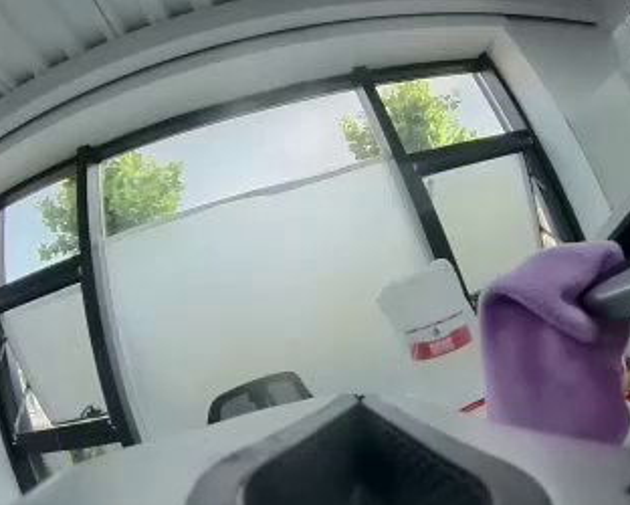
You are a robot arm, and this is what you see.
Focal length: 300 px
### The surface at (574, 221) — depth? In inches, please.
About 54.0 in.

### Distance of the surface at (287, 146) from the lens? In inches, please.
It's about 62.6 in away.

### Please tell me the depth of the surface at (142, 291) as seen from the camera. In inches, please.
57.6 in from the camera.

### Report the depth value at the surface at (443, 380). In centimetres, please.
About 82.8 cm from the camera.

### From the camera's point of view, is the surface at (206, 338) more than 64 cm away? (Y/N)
Y

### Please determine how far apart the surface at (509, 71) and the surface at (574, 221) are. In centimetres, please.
Around 101.2 cm, point to point.

